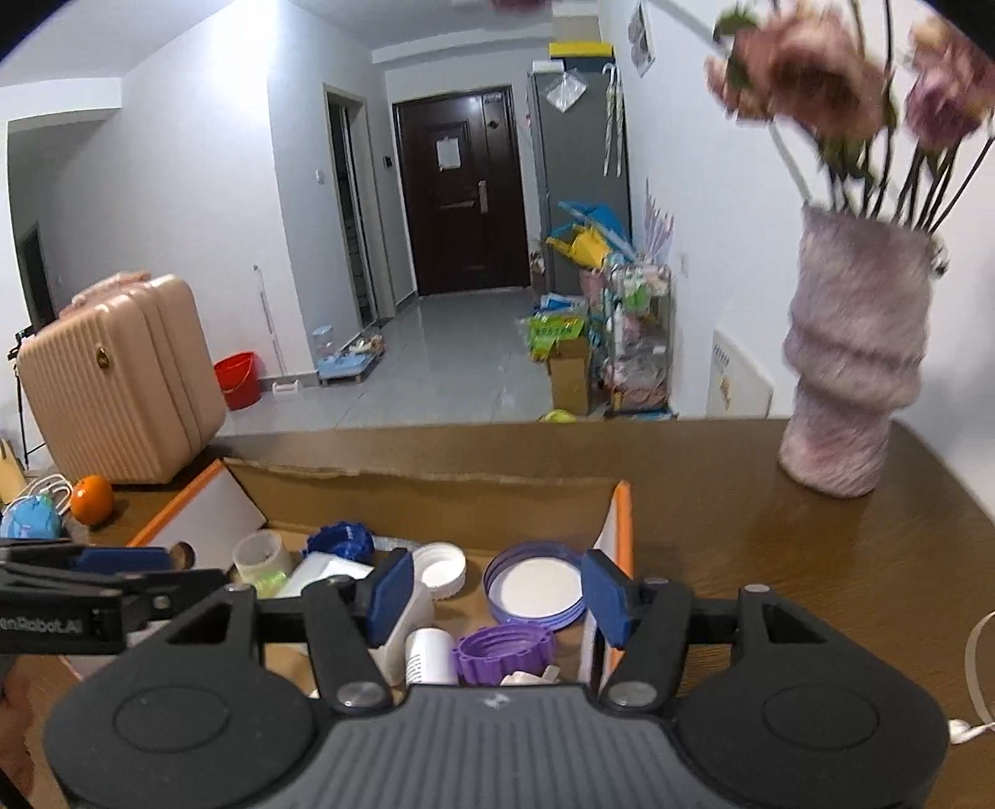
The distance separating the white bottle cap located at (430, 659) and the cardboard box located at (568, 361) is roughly 187.0 centimetres.
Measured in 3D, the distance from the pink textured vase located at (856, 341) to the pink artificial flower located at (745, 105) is 21.0 centimetres.
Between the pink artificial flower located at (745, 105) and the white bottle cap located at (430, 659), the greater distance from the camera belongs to the pink artificial flower.
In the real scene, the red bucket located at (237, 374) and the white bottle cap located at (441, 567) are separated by 289.7 centimetres, point to point.
